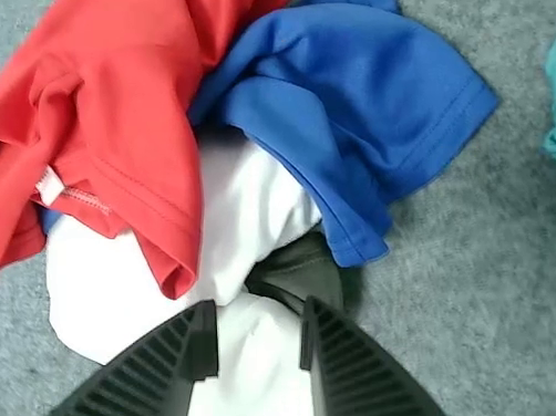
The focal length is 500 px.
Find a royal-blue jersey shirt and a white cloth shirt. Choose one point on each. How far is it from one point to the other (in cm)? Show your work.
Royal-blue jersey shirt: pixel (359, 106), depth ~ 25.0 cm
White cloth shirt: pixel (115, 294), depth ~ 24.5 cm
Difference in the image plane ~ 15.2 cm
Depth difference = 25.0 - 24.5 = 0.5 cm
Distance = sqrt(difference in the image plane**2 + depth difference**2) = sqrt(15.2**2 + 0.5**2) = 15.2 cm
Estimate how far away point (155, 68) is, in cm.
19.6
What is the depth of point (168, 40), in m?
0.207
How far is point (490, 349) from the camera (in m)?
0.238
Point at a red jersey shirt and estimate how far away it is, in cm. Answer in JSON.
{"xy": [104, 95], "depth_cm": 20.1}
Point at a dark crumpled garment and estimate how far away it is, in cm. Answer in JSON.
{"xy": [306, 278], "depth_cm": 24.6}
